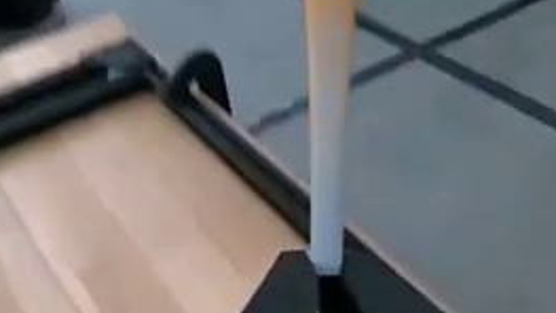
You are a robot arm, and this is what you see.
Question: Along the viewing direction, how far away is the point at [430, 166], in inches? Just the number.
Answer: 74.1

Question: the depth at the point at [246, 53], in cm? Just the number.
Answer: 244.8

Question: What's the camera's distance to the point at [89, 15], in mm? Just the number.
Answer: 2847

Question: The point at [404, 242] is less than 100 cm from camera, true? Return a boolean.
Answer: False

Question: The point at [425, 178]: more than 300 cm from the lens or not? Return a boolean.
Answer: False

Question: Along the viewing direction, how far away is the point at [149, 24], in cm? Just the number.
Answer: 271.7

